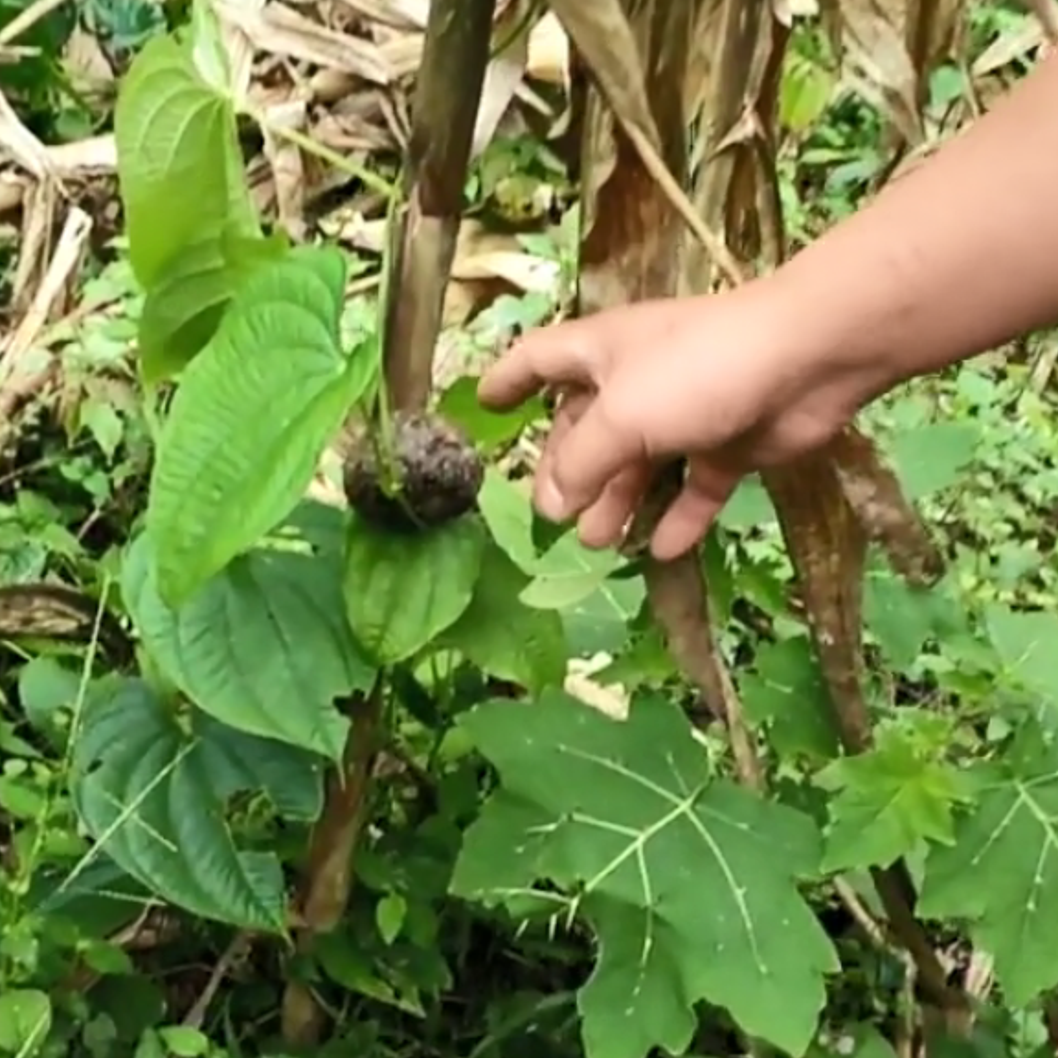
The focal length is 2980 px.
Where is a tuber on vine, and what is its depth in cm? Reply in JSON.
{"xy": [414, 474], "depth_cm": 108.2}
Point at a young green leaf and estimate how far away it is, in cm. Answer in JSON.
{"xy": [651, 871], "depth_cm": 107.4}
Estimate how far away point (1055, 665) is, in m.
1.176
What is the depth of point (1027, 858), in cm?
107.8
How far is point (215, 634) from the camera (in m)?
1.131
